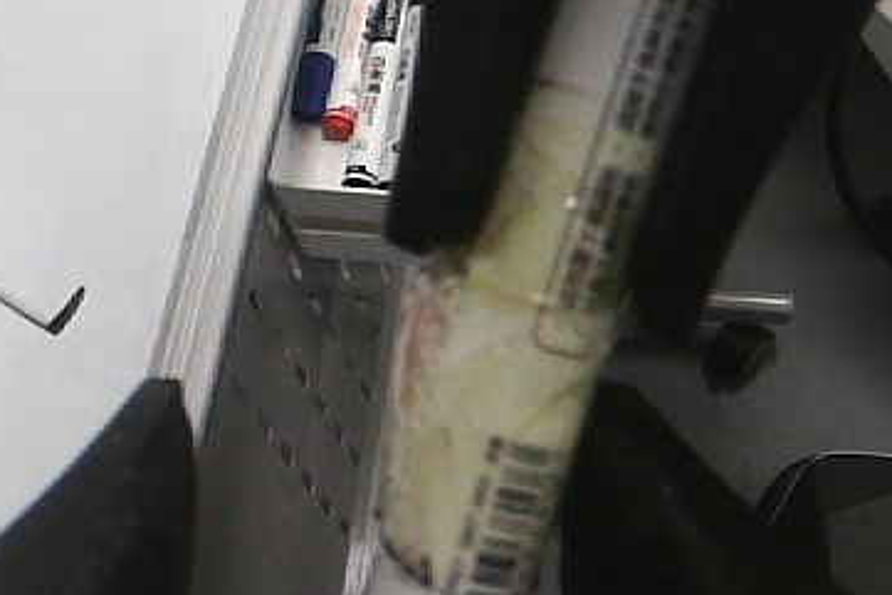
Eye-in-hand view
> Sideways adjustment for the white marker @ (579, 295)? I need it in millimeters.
Right 17 millimeters
